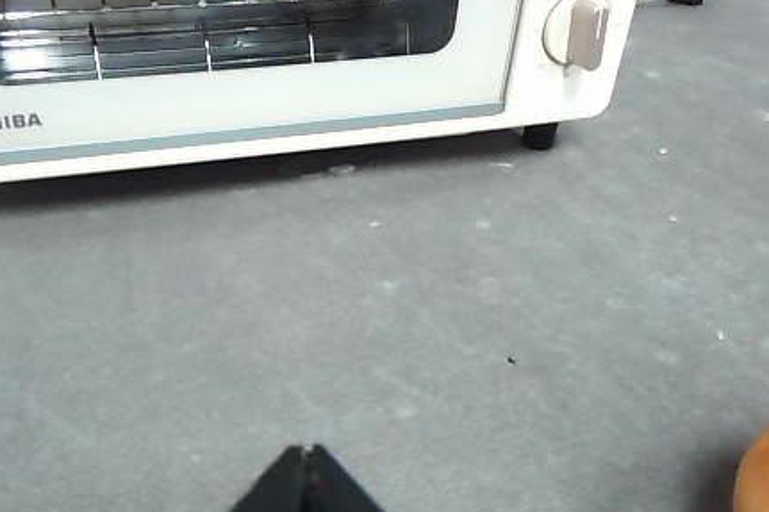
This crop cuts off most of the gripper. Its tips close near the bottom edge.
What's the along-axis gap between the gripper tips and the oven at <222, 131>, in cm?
29.7 cm

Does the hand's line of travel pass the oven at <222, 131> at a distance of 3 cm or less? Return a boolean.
false

